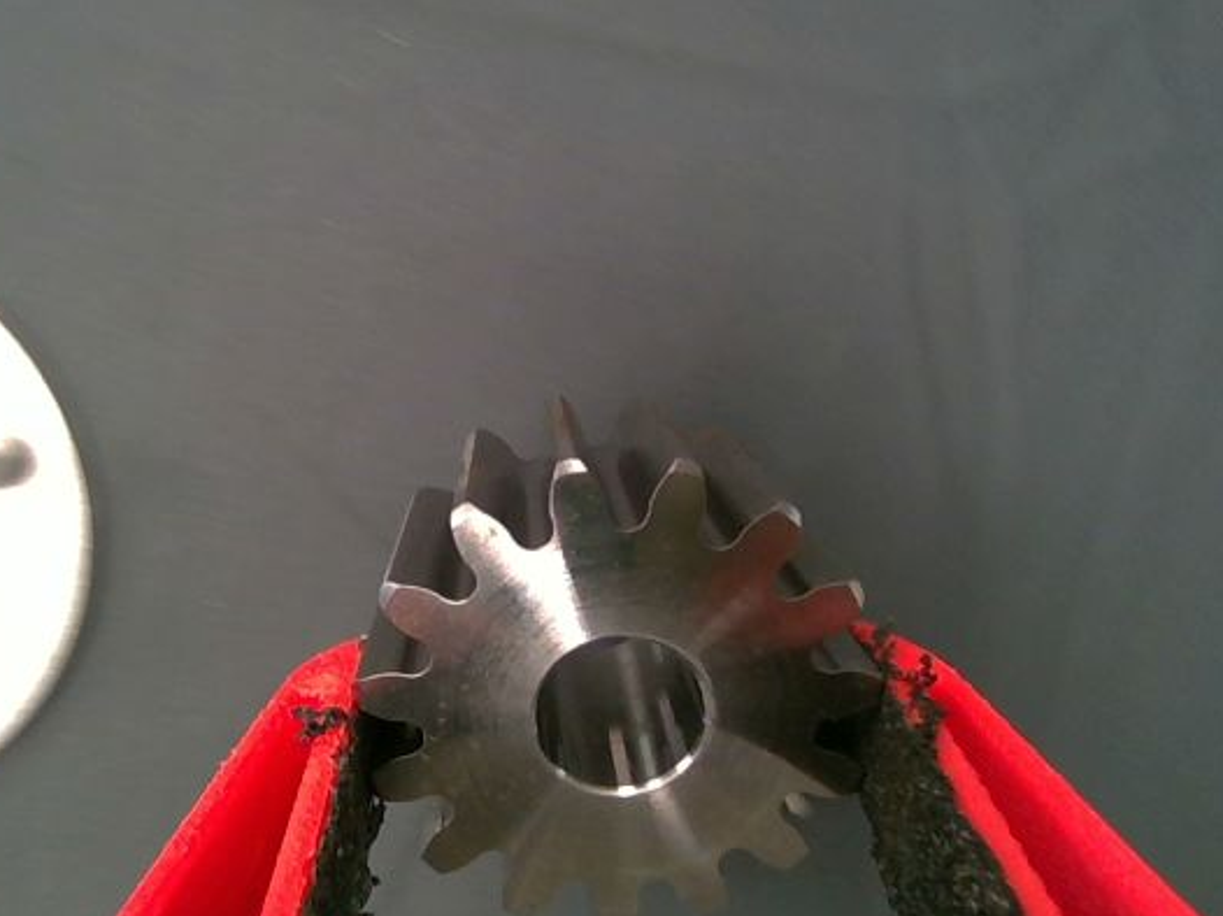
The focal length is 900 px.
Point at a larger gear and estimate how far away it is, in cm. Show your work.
Location: (605, 670)
Edges: (381, 619), (838, 718)
Size in the image = sqrt((838 - 381)^2 + (718 - 619)^2) = 468 px
True size: about 4.2 cm
Depth = focal length * true size / size in the image = 900 * 4.2 / 468 = 8.1 cm
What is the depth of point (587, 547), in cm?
7.6
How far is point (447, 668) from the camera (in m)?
0.08
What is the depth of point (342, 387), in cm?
20.2
